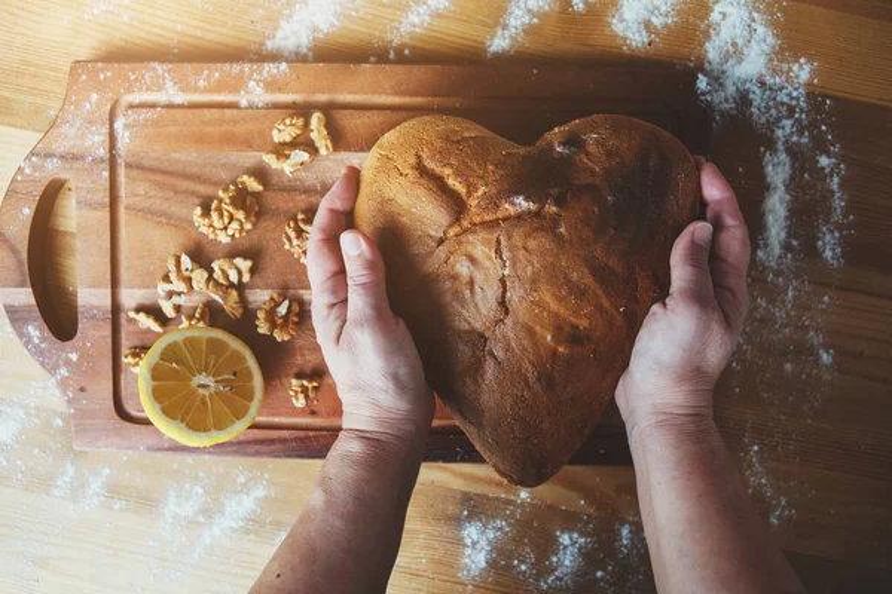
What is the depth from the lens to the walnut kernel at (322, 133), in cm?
56.4
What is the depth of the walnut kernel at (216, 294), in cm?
57.0
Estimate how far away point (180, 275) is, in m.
0.57
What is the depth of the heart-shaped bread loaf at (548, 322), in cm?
49.4
